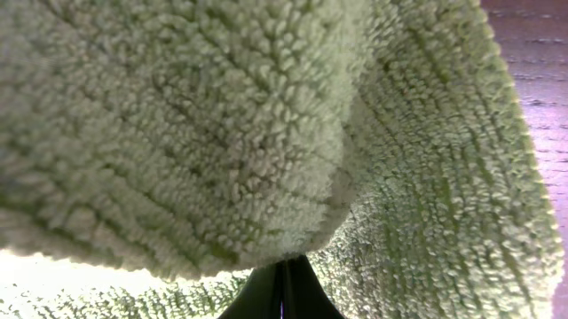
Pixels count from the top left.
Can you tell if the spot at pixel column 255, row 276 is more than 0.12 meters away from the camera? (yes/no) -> no
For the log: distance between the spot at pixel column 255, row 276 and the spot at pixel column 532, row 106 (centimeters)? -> approx. 8.1 centimeters
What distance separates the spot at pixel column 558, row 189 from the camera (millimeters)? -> approx. 93 millimeters
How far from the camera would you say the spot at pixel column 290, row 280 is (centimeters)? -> approx. 6.7 centimeters
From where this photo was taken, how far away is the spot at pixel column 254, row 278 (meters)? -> approx. 0.067 meters
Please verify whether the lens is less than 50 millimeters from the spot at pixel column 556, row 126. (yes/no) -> no
